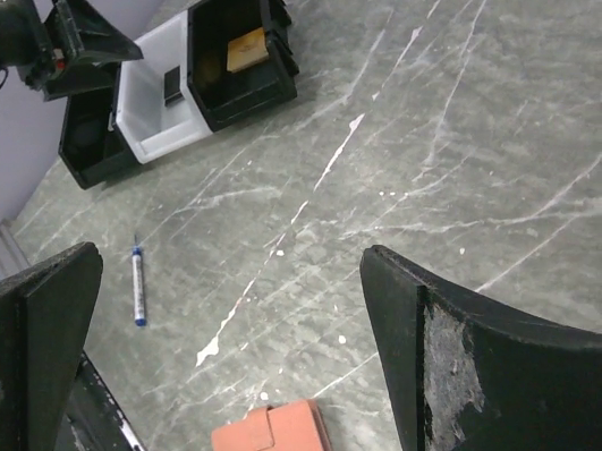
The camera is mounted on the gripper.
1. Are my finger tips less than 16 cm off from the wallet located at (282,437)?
no
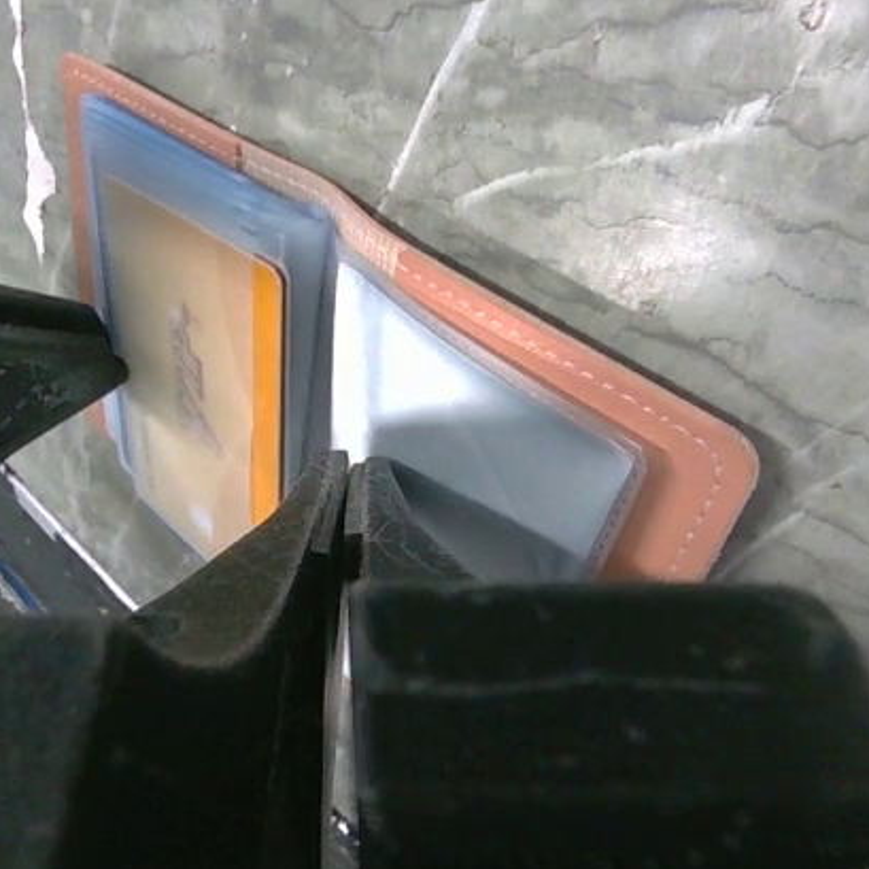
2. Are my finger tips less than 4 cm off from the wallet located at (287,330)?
yes
